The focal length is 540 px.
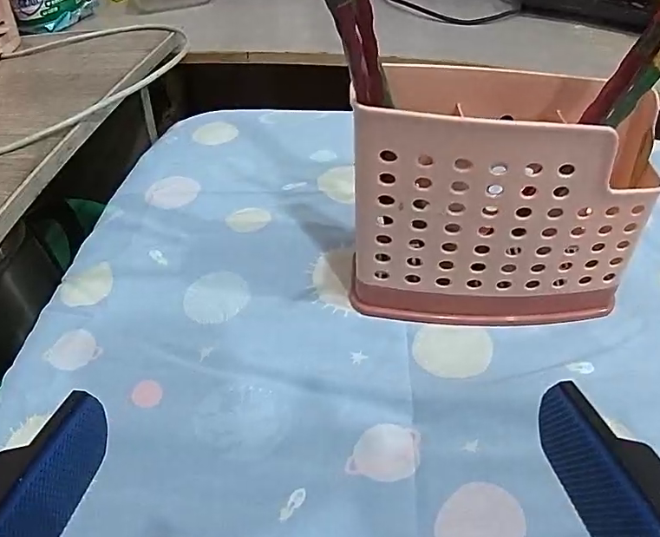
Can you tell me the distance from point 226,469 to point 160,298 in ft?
0.451

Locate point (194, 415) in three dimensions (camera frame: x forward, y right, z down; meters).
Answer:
(0.291, -0.077, 0.085)

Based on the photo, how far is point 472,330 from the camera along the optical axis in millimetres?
329

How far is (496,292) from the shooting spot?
319 millimetres

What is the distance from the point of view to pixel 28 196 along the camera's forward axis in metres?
0.355

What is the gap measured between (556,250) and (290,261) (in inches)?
7.20

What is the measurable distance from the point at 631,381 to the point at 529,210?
13.2 cm

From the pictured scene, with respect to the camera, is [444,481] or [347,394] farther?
[347,394]

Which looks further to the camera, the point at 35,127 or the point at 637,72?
the point at 35,127

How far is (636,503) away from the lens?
6.6cm

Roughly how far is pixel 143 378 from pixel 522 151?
0.823 feet

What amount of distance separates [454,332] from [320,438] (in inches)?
4.31

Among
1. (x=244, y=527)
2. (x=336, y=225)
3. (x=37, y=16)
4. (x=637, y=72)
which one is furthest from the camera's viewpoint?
(x=37, y=16)

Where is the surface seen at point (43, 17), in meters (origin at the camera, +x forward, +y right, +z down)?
(0.644, -0.425, -0.366)

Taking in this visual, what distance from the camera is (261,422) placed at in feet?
0.946

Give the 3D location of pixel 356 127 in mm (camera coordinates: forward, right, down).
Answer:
(256, 13, -69)

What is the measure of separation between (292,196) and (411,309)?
0.151m

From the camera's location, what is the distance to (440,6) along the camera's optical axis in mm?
695

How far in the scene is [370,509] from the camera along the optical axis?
251mm

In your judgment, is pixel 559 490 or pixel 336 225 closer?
pixel 559 490

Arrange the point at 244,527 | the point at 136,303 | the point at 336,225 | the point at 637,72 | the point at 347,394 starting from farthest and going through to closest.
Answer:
the point at 336,225 → the point at 136,303 → the point at 347,394 → the point at 244,527 → the point at 637,72

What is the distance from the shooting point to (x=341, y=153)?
47.8 centimetres

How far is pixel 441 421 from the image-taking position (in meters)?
0.285
